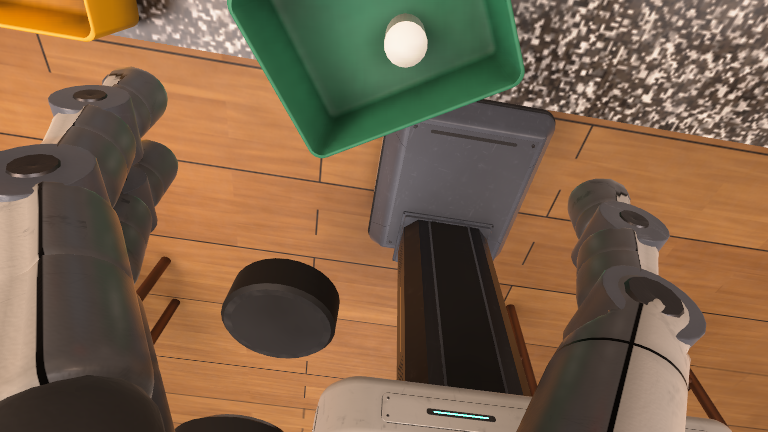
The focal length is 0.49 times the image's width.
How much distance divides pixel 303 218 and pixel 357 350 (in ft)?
2.932

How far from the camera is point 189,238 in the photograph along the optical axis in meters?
1.661

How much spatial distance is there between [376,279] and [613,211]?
1685mm

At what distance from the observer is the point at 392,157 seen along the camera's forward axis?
45.05 inches

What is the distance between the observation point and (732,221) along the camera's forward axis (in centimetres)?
151.2

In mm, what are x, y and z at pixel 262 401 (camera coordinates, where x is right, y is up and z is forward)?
(-761, -1162, 2424)

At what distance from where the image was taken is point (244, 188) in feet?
4.929

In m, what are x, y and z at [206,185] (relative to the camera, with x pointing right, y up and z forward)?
(-0.688, 0.118, 1.500)

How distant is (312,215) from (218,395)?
1.577 m

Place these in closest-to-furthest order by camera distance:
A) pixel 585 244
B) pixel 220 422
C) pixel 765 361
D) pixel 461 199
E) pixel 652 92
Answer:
pixel 585 244 → pixel 652 92 → pixel 220 422 → pixel 461 199 → pixel 765 361

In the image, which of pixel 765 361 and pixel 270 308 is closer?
pixel 270 308

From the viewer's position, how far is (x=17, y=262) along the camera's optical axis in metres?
0.052

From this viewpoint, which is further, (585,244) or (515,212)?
(515,212)

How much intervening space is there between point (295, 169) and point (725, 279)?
1893 millimetres

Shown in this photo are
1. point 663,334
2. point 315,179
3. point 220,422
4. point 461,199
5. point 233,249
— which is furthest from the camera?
point 233,249

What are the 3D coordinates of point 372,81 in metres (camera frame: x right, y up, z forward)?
(-0.010, 0.116, 0.335)

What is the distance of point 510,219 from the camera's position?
1.230m

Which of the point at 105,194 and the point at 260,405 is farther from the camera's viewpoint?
the point at 260,405

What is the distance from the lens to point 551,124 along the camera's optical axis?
1091 millimetres

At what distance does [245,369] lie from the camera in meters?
2.225

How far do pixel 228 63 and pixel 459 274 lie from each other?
966 mm

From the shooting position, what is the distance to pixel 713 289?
5.667 ft

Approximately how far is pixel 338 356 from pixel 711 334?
6.178 feet
